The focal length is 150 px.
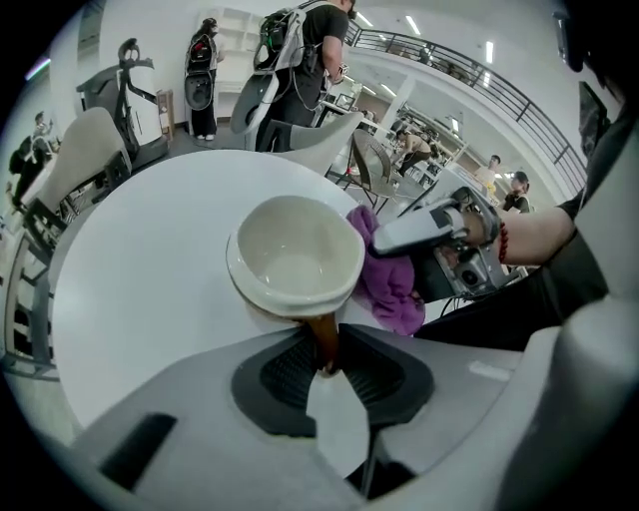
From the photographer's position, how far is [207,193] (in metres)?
0.175

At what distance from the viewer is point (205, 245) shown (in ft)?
0.470

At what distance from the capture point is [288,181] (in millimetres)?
241

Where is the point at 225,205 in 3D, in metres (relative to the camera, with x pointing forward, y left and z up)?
(0.177, 0.134, 0.063)

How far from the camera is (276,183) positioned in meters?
0.229

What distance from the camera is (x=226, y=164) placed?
21.6 centimetres

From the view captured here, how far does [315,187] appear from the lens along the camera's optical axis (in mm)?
258

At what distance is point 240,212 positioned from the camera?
0.180 metres

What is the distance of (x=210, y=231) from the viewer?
6.04 inches

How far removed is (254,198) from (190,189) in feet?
0.327

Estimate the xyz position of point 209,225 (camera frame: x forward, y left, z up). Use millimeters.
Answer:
(156, 140, 33)

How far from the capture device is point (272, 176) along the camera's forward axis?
0.771ft

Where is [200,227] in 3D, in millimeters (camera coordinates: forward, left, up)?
(150, 149, 30)
